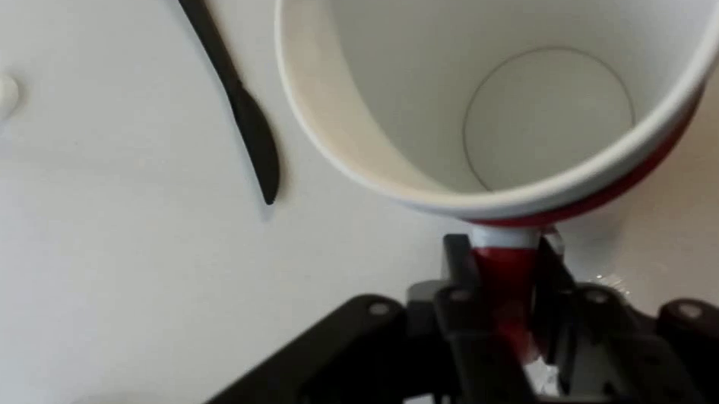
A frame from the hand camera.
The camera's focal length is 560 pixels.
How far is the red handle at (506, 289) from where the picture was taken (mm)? 150
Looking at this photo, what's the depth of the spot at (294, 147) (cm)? 28.3
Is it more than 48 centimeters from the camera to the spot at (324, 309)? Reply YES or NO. NO.
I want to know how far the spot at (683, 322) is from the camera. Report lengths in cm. 11.3
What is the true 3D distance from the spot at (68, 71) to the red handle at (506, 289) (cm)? 29.0
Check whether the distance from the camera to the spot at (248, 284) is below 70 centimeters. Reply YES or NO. YES.
